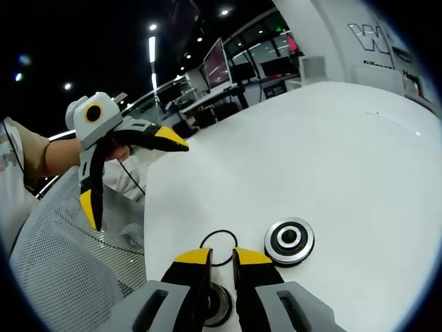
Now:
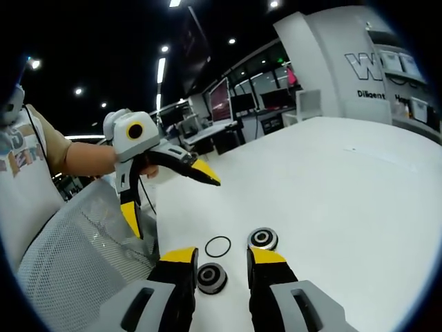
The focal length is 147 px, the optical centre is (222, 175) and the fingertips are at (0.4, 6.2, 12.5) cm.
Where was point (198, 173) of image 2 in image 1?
[164, 142]
